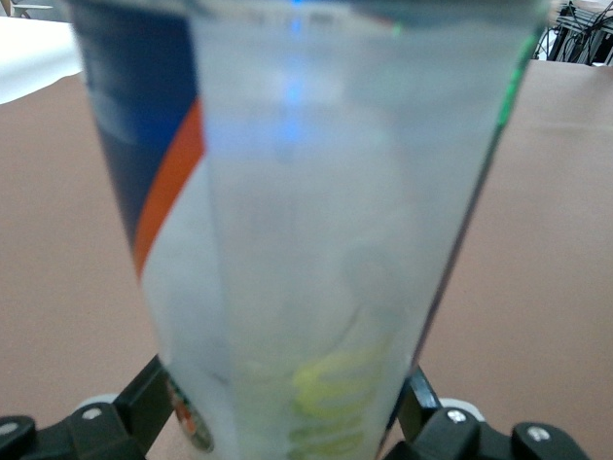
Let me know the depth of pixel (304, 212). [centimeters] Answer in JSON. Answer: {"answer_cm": 10.1}
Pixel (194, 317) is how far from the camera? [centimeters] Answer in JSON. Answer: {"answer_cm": 11.1}
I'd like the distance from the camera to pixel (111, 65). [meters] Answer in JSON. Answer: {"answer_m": 0.109}
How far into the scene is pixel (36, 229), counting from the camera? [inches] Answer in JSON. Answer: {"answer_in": 13.2}
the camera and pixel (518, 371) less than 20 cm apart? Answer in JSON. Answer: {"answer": false}
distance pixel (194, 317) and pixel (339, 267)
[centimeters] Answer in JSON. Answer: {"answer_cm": 4.5}
